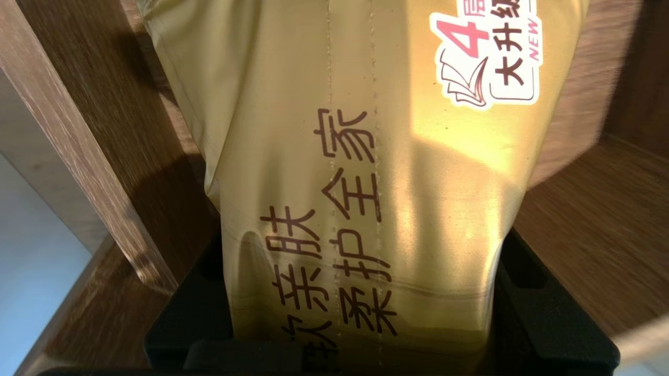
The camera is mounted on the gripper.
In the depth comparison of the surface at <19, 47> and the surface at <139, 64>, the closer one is the surface at <19, 47>.
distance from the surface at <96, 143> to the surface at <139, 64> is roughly 5.7 cm
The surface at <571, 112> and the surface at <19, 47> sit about 26.0 cm from each other.
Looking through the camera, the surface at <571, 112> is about 20.6 cm away.
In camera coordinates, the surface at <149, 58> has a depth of 16.3 cm.
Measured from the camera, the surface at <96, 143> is 11.7 cm away.
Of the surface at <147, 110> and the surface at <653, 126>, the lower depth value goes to the surface at <147, 110>.
